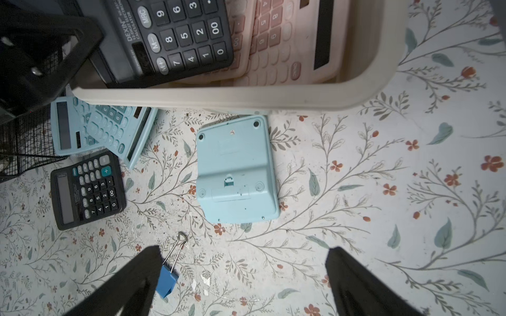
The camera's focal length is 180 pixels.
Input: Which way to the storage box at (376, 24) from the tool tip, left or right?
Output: right
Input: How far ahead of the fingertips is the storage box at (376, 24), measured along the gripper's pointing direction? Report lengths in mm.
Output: 60 millimeters
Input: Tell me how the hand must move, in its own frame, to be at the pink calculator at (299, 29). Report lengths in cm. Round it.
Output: 6 centimeters right; 12 centimeters up; 16 centimeters forward
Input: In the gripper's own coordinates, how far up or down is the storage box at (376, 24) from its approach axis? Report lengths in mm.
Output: 105 millimeters up
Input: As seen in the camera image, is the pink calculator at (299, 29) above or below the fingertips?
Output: above
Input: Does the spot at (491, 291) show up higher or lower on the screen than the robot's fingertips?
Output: lower
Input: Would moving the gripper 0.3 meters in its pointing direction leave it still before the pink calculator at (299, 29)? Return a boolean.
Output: false
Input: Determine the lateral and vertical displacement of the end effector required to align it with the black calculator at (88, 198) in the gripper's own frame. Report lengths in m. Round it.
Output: 0.32 meters left; 0.15 meters down
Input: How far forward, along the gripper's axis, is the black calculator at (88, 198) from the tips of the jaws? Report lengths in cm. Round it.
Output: 22 centimeters
